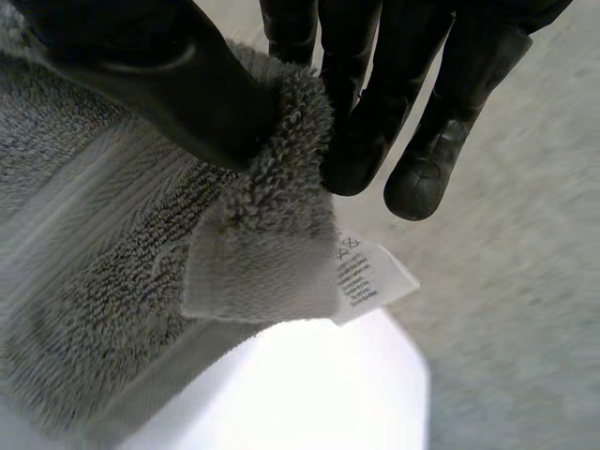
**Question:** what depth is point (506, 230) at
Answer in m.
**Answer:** Approximately 0.569 meters

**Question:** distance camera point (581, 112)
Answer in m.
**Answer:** Approximately 0.495 meters

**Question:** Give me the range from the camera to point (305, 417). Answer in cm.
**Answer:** Approximately 36.0 centimeters

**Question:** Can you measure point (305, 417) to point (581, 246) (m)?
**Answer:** Approximately 0.473 meters

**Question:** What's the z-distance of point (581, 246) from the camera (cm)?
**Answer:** Approximately 53.7 centimeters

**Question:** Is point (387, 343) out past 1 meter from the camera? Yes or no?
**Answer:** No

